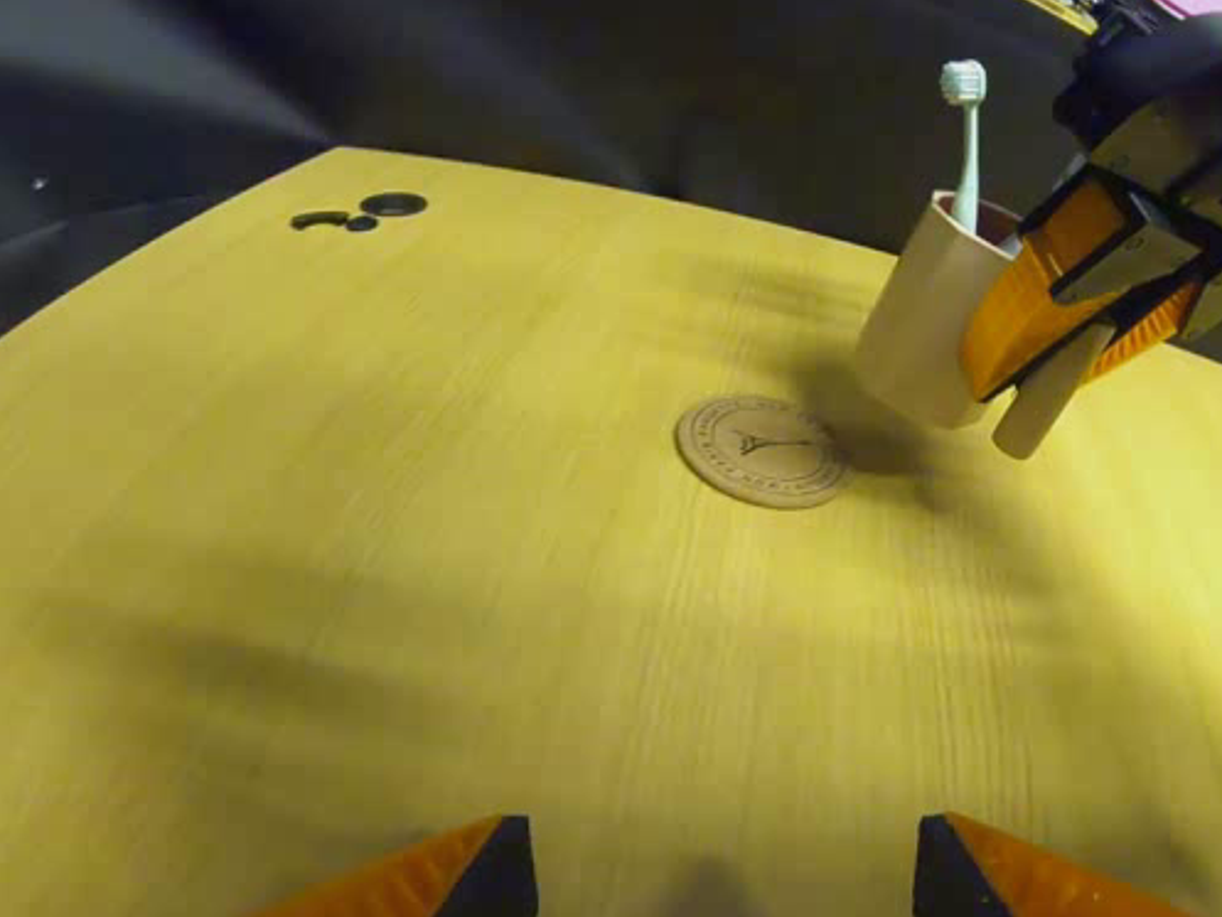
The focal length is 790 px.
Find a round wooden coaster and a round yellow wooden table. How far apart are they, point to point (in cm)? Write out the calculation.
Round wooden coaster: at (763, 453), depth: about 38.2 cm
Round yellow wooden table: at (345, 615), depth: about 25.1 cm
Gap across the image: about 16.7 cm
Depth gap = 38.2 - 25.1 = 13.1 cm
Distance = sqrt(gap across the image^2 + depth gap^2) = sqrt(16.7^2 + 13.1^2) = 21.2 cm
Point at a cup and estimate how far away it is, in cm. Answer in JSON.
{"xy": [920, 323], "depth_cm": 34.3}
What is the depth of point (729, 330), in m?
0.475
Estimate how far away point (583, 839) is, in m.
0.210
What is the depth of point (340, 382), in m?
0.351
